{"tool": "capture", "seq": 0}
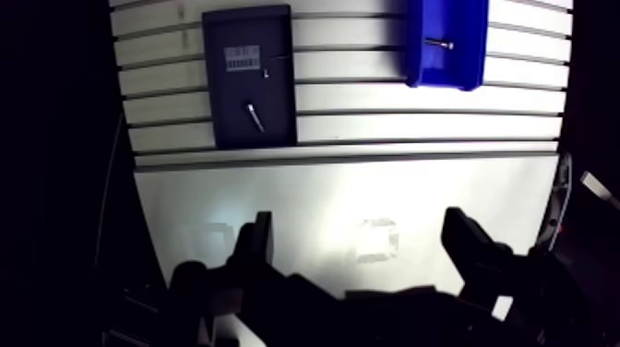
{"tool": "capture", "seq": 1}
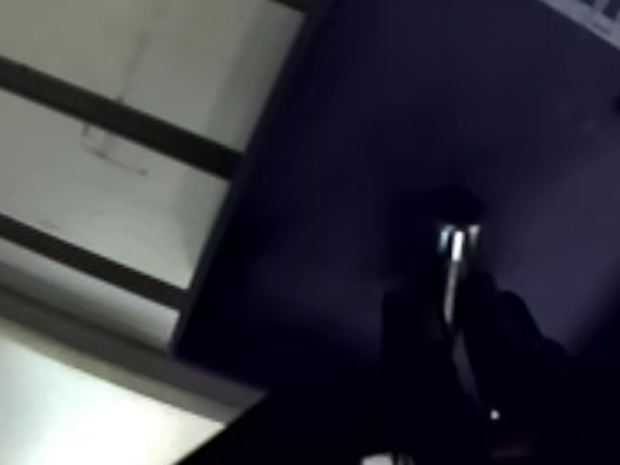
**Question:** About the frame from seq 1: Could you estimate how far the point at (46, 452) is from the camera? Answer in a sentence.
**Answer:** Judging by eye, the point at (46, 452) is 23.1 cm from the camera.

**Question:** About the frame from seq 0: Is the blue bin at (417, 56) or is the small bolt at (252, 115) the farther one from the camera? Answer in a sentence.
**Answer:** Between the blue bin at (417, 56) and the small bolt at (252, 115), the one lying at greater depth is the small bolt.

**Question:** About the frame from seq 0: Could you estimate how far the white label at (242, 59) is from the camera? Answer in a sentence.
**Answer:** Relative to the camera, the white label at (242, 59) sits at a depth of 49.8 cm.

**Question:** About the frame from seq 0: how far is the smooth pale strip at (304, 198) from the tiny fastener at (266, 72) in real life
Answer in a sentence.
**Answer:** The smooth pale strip at (304, 198) lies at a distance from the tiny fastener at (266, 72) of about 21.6 cm.

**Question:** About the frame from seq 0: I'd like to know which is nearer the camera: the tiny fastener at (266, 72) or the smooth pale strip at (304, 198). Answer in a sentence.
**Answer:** Of the smooth pale strip at (304, 198) and the tiny fastener at (266, 72), the one nearer the lens is the tiny fastener.

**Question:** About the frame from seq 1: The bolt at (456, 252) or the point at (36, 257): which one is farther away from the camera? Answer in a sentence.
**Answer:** Of the bolt at (456, 252) and the point at (36, 257), the one with the larger depth is the point at (36, 257).

